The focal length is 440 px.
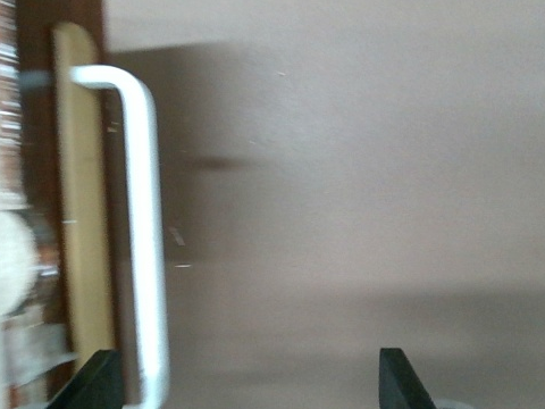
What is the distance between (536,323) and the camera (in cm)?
31.4

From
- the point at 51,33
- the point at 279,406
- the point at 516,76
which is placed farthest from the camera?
the point at 279,406

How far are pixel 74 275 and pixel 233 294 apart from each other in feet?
0.546

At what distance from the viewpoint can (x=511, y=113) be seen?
308 mm

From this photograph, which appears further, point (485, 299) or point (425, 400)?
point (485, 299)

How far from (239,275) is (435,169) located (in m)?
0.168

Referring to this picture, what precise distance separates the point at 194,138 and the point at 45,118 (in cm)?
16.2

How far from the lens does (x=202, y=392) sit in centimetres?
35.4

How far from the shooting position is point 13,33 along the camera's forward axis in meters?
0.172

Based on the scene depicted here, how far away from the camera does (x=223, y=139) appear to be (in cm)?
34.0

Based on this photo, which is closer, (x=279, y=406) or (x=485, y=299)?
(x=485, y=299)

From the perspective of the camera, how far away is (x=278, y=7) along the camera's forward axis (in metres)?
0.329

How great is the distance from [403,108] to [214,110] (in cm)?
14.3

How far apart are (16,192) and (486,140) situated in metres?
0.293

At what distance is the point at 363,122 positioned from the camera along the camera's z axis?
324 millimetres

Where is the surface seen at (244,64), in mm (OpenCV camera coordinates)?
(-21, -108, 335)

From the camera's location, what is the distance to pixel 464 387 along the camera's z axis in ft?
1.062

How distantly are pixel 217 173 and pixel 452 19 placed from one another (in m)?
0.207

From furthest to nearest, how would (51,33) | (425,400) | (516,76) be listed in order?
(516,76), (51,33), (425,400)

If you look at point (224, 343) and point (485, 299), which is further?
point (224, 343)

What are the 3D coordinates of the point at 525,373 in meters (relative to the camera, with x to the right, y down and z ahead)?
(0.183, 0.122, 0.317)

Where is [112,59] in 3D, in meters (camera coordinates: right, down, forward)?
(-0.128, -0.116, 0.350)

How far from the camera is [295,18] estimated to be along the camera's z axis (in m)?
0.327
